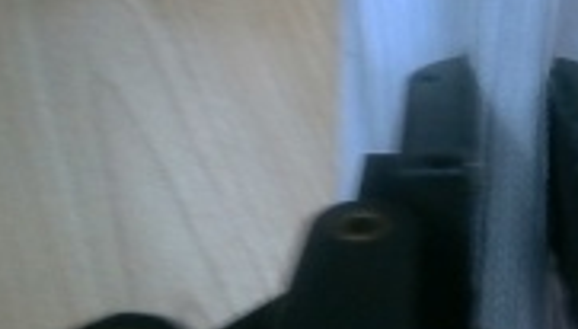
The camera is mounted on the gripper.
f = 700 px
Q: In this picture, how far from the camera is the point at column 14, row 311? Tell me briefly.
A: In camera coordinates, the point at column 14, row 311 has a depth of 15.3 cm.
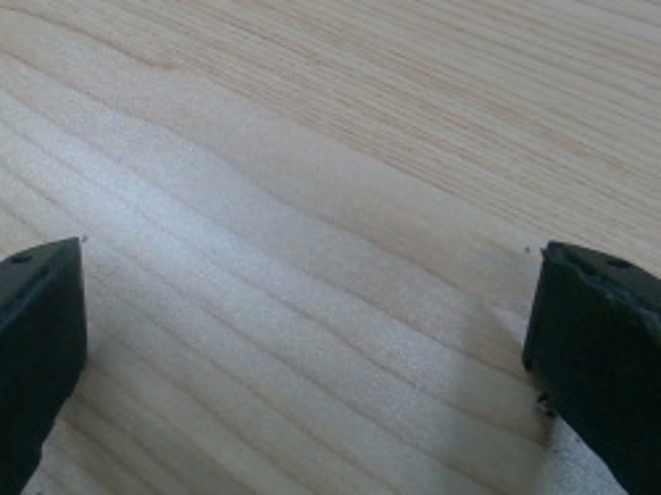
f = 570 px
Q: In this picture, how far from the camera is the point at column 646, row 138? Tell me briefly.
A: In camera coordinates, the point at column 646, row 138 has a depth of 13.9 cm.
